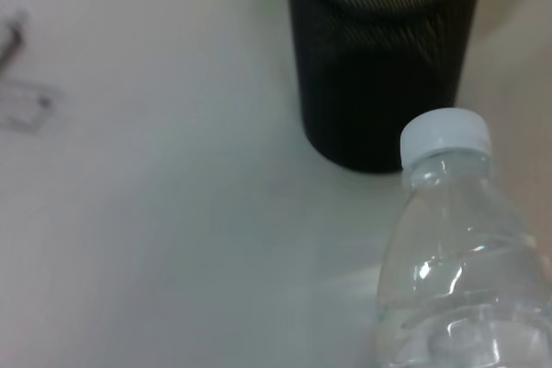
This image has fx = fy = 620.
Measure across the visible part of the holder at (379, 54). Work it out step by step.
Real size: about 7.4 cm
Opposite edges: (296, 67), (462, 67)
Size in pixels = 462 - 296 = 166 px
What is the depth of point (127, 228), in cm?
29.6
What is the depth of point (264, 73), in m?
0.34
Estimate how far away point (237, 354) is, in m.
0.26
